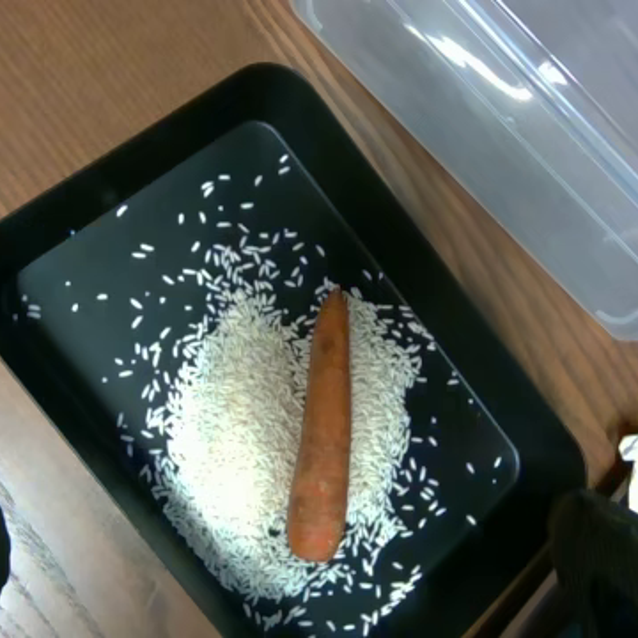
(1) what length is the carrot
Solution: Approx. 13.1 centimeters
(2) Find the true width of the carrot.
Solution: Approx. 2.2 centimeters
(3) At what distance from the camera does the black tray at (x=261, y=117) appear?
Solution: Approx. 30.3 centimeters
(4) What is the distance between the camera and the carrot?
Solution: Approx. 26.4 centimeters
